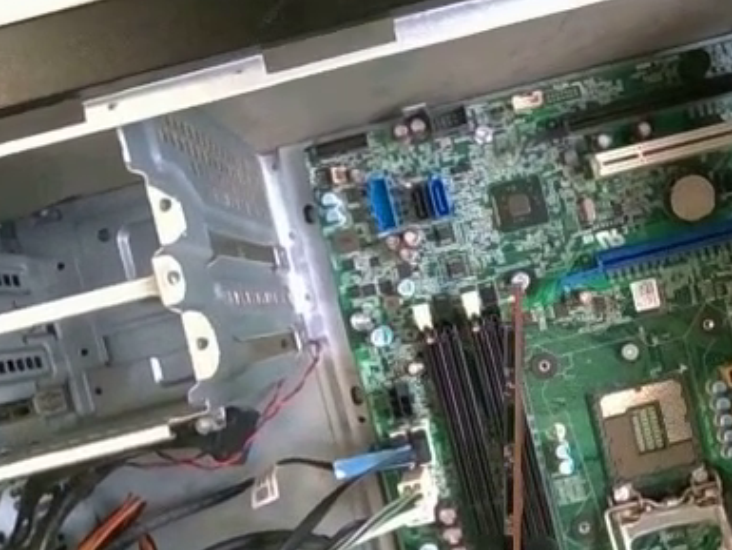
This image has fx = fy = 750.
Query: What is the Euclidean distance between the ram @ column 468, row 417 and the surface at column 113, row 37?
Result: 20.6cm
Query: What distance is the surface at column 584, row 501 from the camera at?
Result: 32.0cm
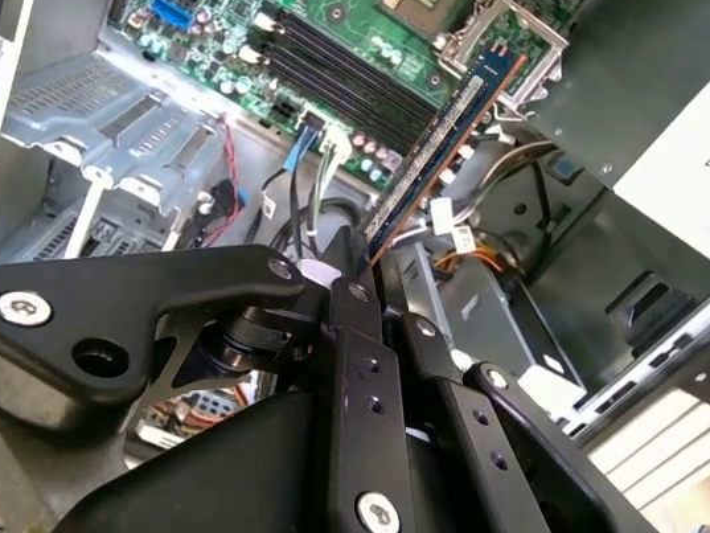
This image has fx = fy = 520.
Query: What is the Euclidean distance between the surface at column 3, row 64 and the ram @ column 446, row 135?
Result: 16.7cm
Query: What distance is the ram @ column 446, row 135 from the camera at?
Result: 13.7cm
